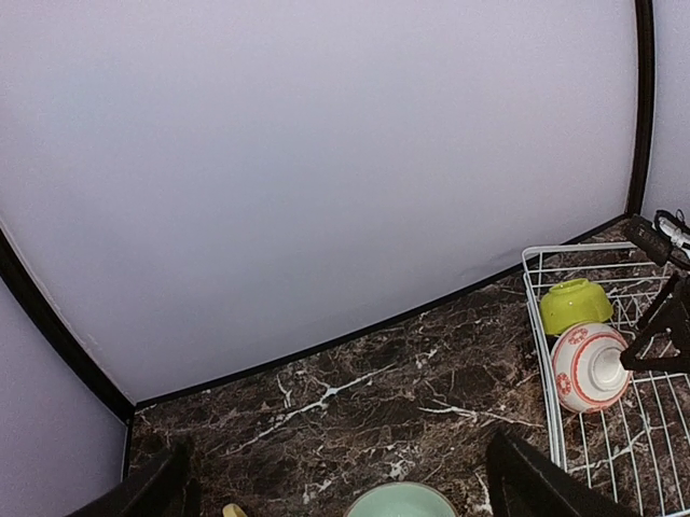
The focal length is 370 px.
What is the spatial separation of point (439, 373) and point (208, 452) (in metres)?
0.356

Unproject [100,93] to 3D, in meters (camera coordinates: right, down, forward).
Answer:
(-0.283, -0.201, 0.352)

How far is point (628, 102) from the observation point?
0.559 m

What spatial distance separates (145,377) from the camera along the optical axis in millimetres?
573

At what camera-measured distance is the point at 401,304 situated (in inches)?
25.07

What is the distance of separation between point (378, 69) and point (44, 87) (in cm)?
43.0

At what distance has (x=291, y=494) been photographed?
396 millimetres

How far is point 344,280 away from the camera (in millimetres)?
580

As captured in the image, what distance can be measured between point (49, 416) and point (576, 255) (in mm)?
946

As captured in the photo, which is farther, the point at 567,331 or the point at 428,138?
the point at 428,138

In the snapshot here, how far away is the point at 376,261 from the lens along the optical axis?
577 millimetres

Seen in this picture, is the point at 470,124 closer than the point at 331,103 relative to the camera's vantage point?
No

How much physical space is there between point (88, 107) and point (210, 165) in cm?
17.9

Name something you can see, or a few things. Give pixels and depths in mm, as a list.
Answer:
- lime bowl [576,304]: 399 mm

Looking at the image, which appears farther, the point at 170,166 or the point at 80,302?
the point at 80,302

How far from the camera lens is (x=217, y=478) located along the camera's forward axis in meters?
0.430

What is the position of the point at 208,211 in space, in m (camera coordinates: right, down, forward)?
(-0.168, -0.064, 0.467)

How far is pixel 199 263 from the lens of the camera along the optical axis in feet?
1.641
